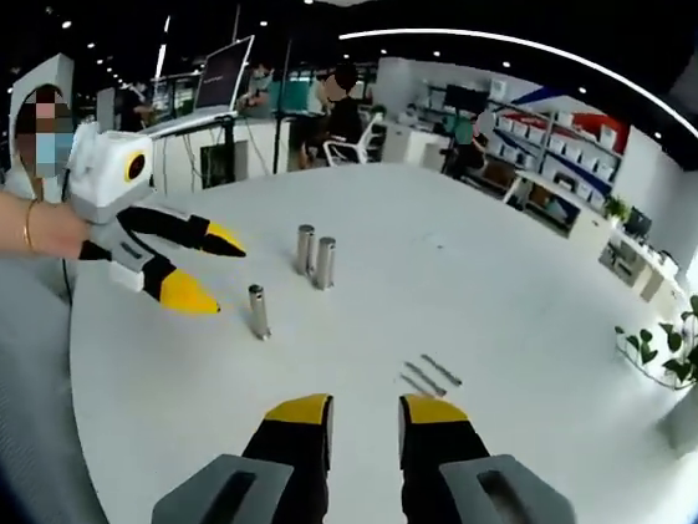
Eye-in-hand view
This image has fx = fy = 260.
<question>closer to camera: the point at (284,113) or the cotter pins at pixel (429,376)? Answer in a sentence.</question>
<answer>Between the point at (284,113) and the cotter pins at pixel (429,376), the lens is nearest to the cotter pins at pixel (429,376).</answer>
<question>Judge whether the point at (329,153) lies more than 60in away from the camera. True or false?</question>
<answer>True.</answer>
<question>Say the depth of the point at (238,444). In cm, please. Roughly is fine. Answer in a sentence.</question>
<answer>The camera is separated from the point at (238,444) by 15cm.</answer>
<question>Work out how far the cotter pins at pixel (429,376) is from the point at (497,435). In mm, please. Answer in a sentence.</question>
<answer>The vector from the cotter pins at pixel (429,376) to the point at (497,435) has a length of 95mm.</answer>
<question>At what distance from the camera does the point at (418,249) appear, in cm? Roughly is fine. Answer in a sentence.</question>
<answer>Along the camera's viewing axis, the point at (418,249) is 44cm out.</answer>
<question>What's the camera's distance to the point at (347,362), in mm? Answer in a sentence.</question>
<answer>The estimated depth of the point at (347,362) from the camera is 238mm.</answer>
